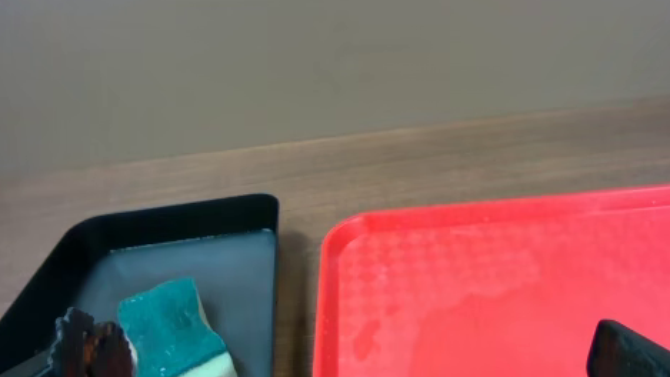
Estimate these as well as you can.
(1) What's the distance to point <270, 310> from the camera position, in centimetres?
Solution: Around 34.9 centimetres.
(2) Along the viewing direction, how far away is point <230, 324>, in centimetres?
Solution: Around 34.0 centimetres.
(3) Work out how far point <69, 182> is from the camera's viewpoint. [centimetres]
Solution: Around 60.2 centimetres.
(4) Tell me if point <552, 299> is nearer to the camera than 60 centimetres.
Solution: Yes.
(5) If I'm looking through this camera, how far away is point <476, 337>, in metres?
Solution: Around 0.305 metres.
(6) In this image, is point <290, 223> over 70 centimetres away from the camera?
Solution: No.
